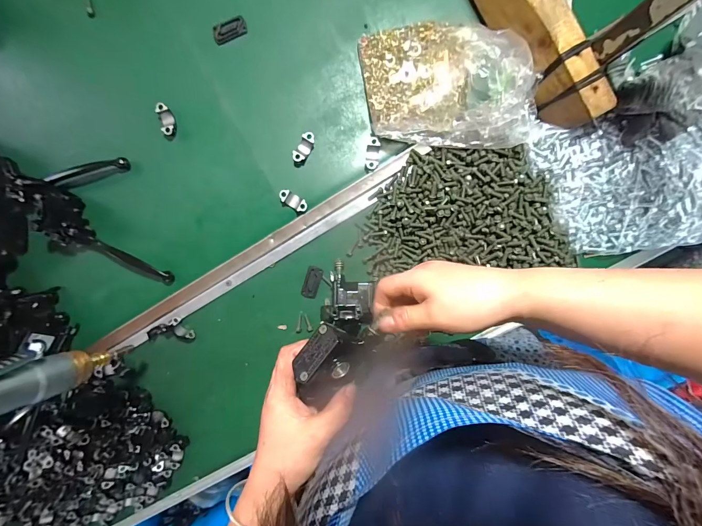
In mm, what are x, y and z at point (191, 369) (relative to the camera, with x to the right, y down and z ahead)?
(-270, 181, 542)

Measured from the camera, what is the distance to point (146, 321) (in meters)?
0.511

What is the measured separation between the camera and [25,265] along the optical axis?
52.1 cm

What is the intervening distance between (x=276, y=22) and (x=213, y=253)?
0.343 meters

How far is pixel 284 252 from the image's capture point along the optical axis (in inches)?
19.81

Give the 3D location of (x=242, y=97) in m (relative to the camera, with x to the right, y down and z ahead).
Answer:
(-0.159, -0.239, 0.481)

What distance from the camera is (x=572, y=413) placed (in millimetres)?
161

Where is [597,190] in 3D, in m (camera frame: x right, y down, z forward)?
(0.315, -0.092, 0.435)

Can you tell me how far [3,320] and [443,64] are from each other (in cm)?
72.2

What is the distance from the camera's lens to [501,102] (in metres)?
0.388

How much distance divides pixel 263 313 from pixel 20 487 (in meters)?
0.497

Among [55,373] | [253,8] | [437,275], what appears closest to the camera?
[437,275]

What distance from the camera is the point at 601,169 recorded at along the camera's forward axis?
42.2 cm

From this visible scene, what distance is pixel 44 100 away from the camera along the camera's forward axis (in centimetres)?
50.5

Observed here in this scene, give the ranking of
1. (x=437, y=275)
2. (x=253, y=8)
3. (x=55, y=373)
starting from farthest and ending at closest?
(x=253, y=8) > (x=55, y=373) > (x=437, y=275)

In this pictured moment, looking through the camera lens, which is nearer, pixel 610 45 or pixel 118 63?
pixel 610 45

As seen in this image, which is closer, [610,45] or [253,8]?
[610,45]

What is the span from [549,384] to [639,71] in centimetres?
50.3

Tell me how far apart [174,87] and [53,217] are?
0.843ft

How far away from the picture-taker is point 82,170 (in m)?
0.499

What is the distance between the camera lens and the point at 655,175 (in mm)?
426

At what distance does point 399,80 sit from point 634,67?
31.8 centimetres
